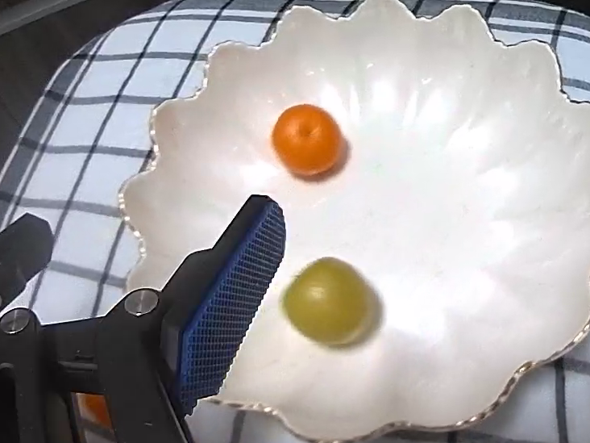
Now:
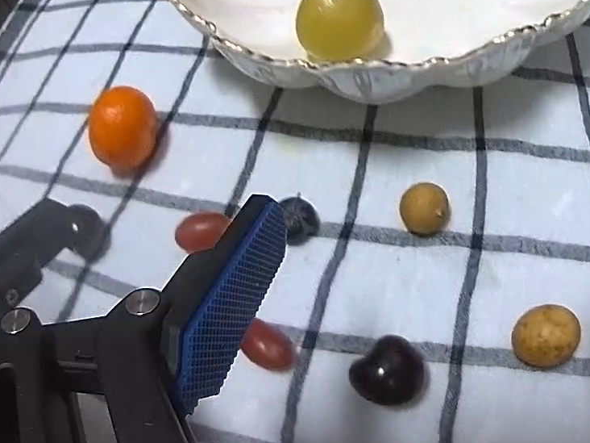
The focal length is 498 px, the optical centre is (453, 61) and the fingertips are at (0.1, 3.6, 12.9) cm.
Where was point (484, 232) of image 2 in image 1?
out of view
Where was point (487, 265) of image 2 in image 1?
out of view
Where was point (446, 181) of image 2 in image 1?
out of view
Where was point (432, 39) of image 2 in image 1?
[408, 323]
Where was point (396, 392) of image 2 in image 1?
out of view
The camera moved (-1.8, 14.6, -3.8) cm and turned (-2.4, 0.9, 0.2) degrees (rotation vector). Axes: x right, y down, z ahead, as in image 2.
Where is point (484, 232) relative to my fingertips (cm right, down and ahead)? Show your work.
In image 1: out of view, so can't triangulate
Estimated depth ≈ 21.8 cm
Right of the camera ≈ 1.4 cm
Down from the camera ≈ 7.8 cm
From the fingertips = (right, down, depth) - fingertips = (1.4, 7.8, 21.8) - (0.1, 3.6, 12.9) = (1.3, 4.2, 8.9) cm
Between the fingers? no
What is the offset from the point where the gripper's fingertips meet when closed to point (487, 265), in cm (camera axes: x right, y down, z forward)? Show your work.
In image 1: out of view, so can't triangulate
Estimated depth ≈ 20.7 cm
Right of the camera ≈ 1.5 cm
Down from the camera ≈ 9.1 cm
From the fingertips = (right, down, depth) - fingertips = (1.5, 9.1, 20.7) - (0.1, 3.6, 12.9) = (1.4, 5.5, 7.8) cm
Between the fingers? no
